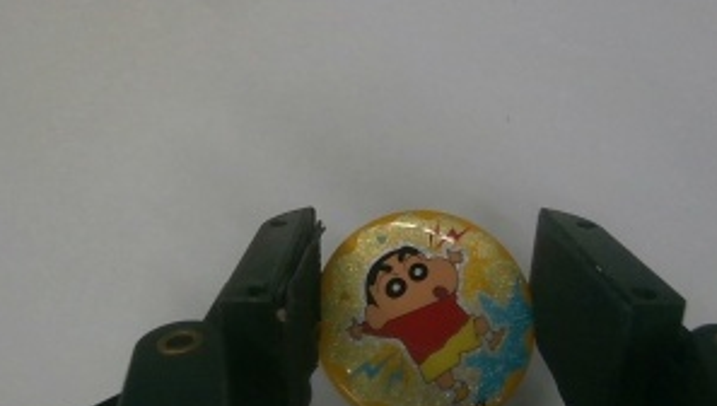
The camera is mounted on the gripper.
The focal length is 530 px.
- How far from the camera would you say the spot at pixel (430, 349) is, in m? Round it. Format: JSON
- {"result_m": 0.08}
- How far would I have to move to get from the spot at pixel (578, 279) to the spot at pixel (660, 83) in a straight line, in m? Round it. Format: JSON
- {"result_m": 0.12}
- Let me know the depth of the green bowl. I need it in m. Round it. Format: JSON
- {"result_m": null}
